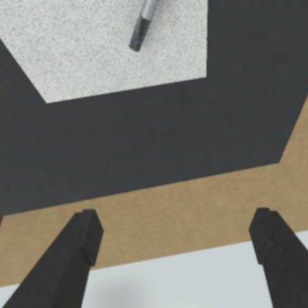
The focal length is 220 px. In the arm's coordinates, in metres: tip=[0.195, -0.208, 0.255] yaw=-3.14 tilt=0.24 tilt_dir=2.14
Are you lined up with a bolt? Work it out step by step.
Bolt: pixel (143, 24)
Going straight down, the gripper lands at: (148, 22)
Offset right in the image ≈ -0.005 m
Offset up in the image ≈ 0.000 m
Image right, in the arm's axes = (cos(yaw), sin(yaw)) = (cos(-3.14), sin(-3.14)) = (-1.000, -0.002)
Image up, in the arm's axes = (-sin(yaw), cos(yaw)) = (0.002, -1.000)
Move = offset right × image right + offset up × image up = -0.005 × (-1.000, -0.002) + 0.000 × (0.002, -1.000) = (0.005, 0.000) m
Goal = tip + move = (0.195, -0.208) + (0.005, 0.000) = (0.200, -0.208) m
Length of the move = √(0.005² + 0.000²) = 0.005 m
Lined up (within 0.02 m)? 0.005 < 0.02, so yes
